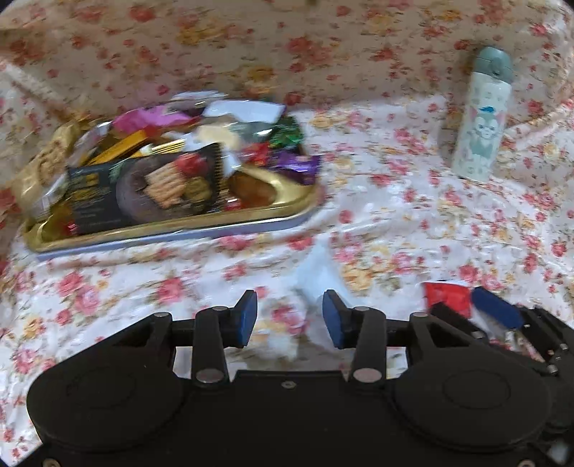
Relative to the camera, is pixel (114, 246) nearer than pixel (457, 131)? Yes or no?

yes

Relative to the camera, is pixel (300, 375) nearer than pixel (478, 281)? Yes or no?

yes

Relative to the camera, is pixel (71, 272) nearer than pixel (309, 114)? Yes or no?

yes

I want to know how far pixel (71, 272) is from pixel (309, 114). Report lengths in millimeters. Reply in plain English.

approx 339 mm

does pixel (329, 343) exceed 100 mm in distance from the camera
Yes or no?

yes

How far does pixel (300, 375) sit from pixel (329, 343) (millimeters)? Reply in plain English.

That's roughly 122 mm.

